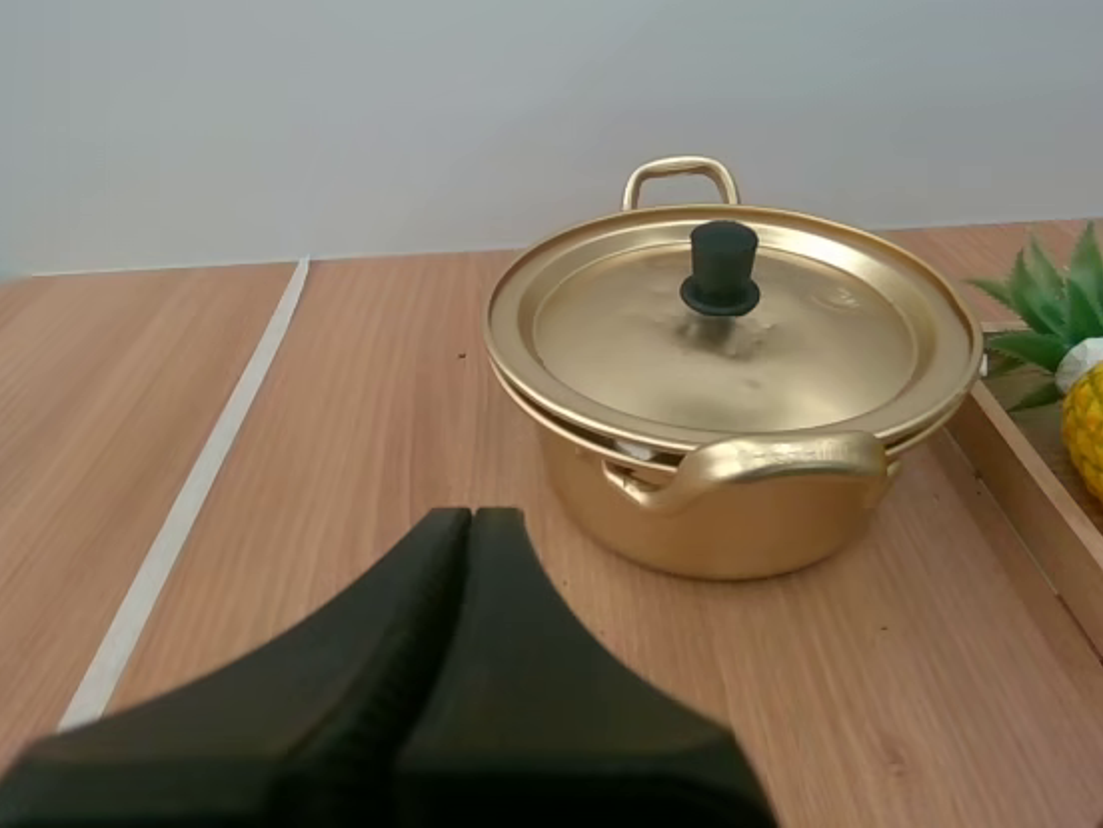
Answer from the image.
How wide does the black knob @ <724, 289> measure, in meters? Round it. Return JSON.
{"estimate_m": 0.02}
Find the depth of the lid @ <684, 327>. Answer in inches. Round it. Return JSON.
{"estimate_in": 10}
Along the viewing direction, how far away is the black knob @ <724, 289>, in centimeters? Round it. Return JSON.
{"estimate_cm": 27}
